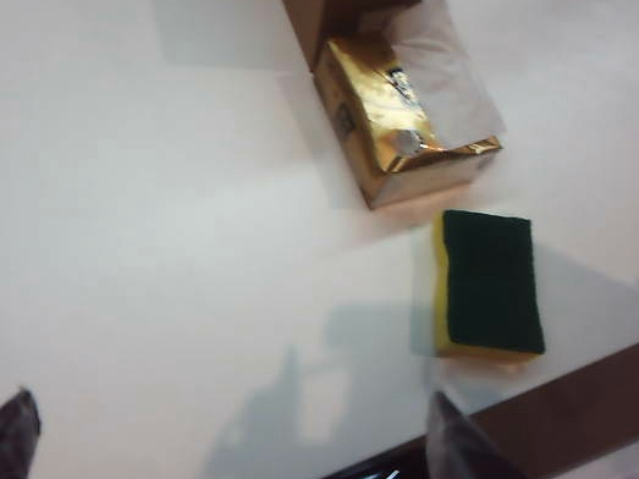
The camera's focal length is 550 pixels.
If the robot shifts sideways to the camera's left, does it go toward or away from the sponge?
Away from
Which side edge of the frame is the sponge farthest from: left or right?
Left
